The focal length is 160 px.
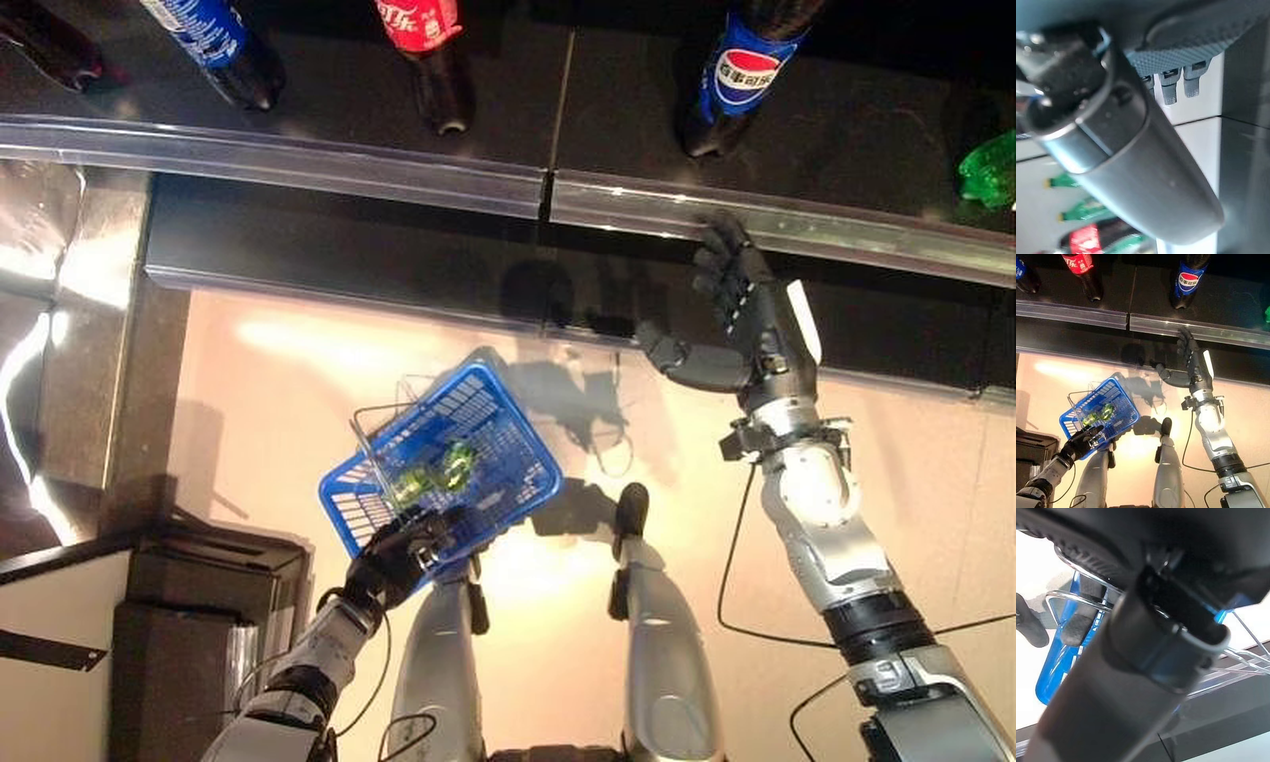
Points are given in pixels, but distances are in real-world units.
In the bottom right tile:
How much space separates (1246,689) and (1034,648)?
70.1cm

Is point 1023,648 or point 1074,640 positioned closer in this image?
point 1074,640

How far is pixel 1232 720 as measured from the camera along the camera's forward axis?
51.7 cm

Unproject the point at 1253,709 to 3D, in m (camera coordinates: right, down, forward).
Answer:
(0.375, 0.252, 0.505)

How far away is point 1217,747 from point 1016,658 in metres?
0.783

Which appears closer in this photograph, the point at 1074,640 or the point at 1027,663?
the point at 1074,640

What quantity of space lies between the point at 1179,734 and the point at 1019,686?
1.962ft

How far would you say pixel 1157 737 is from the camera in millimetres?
528

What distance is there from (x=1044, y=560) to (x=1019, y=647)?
29.5 cm

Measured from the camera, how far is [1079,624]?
0.389 ft

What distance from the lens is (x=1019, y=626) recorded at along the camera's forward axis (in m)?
0.499

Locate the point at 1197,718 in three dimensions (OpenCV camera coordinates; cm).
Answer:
(18.2, 28.1, 50.8)

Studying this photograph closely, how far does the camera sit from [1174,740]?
53.7cm

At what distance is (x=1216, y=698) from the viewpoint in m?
0.484

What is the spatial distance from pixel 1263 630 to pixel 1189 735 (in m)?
0.459

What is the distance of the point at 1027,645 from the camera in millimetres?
546

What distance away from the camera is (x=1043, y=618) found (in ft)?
1.711

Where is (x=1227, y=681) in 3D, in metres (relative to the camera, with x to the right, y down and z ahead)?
(0.260, 0.144, 0.467)

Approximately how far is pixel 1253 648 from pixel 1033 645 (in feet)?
2.485

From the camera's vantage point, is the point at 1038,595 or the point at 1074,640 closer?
the point at 1074,640

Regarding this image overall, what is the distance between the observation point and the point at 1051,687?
9.13 inches
